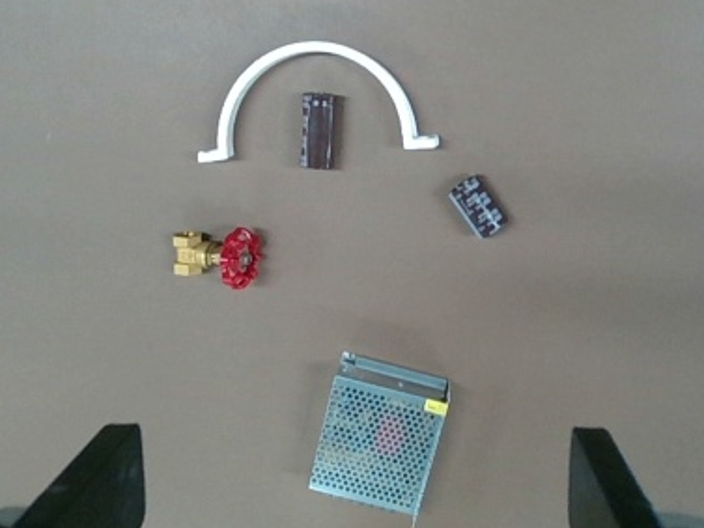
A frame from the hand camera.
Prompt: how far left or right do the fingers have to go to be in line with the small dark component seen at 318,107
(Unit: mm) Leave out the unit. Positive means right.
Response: -58

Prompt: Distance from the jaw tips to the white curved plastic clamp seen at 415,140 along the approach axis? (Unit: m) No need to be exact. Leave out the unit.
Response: 0.43

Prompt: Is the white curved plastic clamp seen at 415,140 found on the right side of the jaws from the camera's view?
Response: Yep.

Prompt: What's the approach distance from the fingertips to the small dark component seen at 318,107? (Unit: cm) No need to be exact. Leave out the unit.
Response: 43

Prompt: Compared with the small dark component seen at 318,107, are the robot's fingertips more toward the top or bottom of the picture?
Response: Bottom.

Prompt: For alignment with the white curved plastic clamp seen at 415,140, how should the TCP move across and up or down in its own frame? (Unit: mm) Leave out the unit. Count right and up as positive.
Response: [20, 68]

